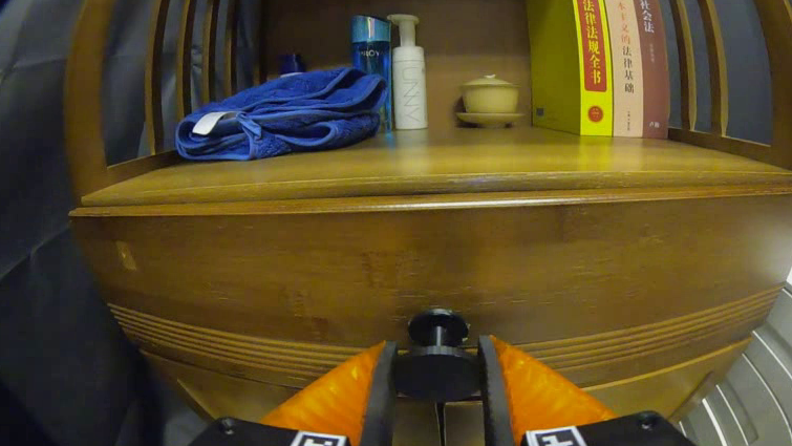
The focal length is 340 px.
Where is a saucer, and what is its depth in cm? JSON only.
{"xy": [487, 120], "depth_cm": 42.4}
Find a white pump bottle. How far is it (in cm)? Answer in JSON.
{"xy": [408, 54], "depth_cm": 42.7}
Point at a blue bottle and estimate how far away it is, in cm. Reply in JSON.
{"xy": [370, 30], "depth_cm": 39.4}
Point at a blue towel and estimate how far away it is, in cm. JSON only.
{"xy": [309, 111], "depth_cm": 24.4}
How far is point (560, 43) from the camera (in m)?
0.348
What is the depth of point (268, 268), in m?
0.156
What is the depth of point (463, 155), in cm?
21.0
